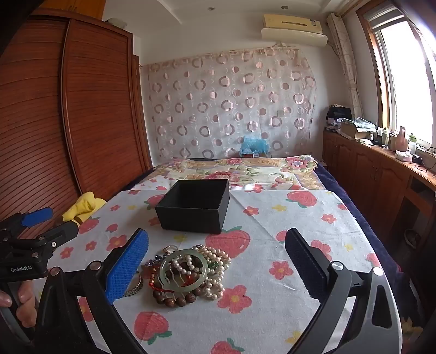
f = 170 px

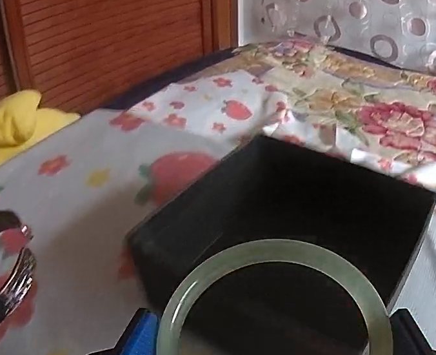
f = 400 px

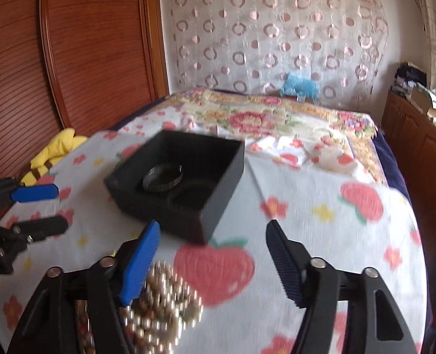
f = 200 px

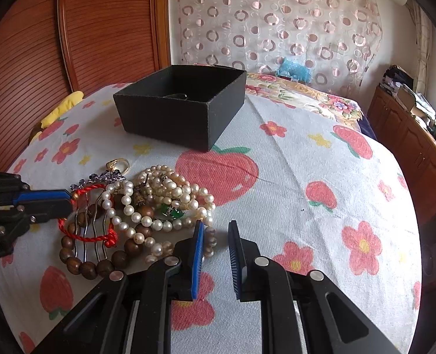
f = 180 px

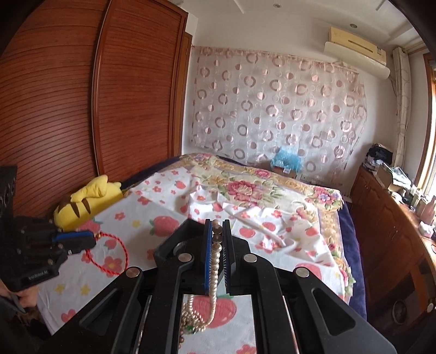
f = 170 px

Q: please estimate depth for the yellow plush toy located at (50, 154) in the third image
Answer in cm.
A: 48.7 cm
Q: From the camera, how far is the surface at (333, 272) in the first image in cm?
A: 5.5 cm
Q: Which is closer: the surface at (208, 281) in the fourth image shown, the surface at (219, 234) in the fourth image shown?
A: The surface at (208, 281) in the fourth image shown
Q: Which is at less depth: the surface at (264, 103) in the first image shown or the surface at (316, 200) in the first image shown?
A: The surface at (316, 200) in the first image shown
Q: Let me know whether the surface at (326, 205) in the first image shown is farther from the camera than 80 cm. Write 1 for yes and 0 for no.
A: 0
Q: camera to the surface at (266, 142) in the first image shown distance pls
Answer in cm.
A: 210.2 cm
